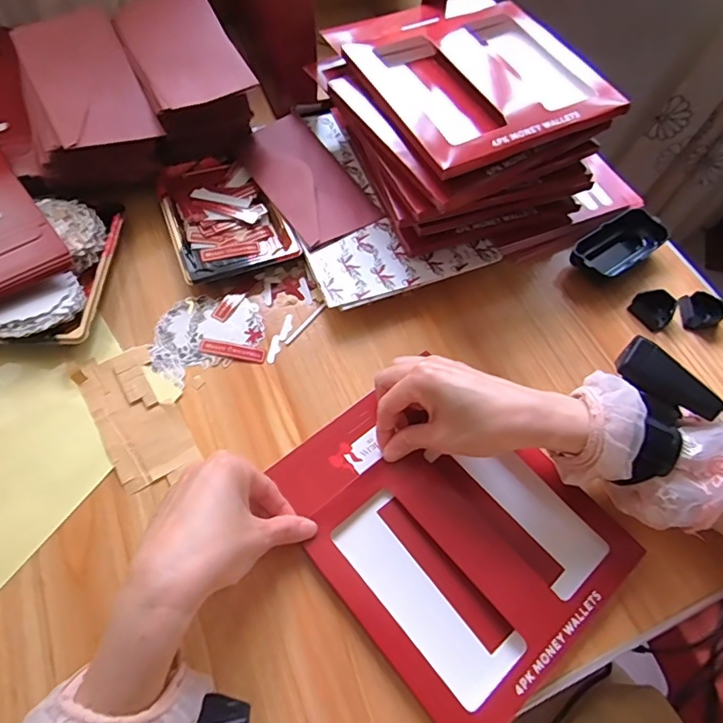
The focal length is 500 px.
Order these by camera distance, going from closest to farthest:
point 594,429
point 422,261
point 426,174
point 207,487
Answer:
1. point 207,487
2. point 594,429
3. point 426,174
4. point 422,261

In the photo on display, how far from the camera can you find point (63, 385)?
0.422 meters

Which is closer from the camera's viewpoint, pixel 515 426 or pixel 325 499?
pixel 515 426

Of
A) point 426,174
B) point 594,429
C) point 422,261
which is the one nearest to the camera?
point 594,429

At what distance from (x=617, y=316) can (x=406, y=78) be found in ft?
1.025

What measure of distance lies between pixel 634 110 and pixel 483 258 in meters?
1.090

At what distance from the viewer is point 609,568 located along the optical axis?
0.369 meters

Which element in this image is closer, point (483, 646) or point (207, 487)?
point (207, 487)

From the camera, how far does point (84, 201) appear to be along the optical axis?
0.502 metres

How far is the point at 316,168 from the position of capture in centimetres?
52.6

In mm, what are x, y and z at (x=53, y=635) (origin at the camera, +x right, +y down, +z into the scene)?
(-208, 186, 337)

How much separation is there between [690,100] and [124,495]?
1.472 m

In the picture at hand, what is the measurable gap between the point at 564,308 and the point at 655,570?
0.249m

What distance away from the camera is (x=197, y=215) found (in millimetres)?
516

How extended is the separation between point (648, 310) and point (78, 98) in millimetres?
592

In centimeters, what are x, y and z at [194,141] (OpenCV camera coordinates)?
(-17.8, -23.4, 52.9)

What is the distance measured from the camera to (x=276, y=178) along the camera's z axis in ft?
1.700

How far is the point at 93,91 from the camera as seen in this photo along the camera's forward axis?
0.485 metres

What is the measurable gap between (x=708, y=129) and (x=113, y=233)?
1425 millimetres

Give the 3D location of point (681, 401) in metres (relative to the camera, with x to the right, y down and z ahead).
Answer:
(0.226, 0.028, 0.350)

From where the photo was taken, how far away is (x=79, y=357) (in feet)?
1.420

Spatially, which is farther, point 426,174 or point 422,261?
point 422,261

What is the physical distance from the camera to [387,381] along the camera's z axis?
40.7cm
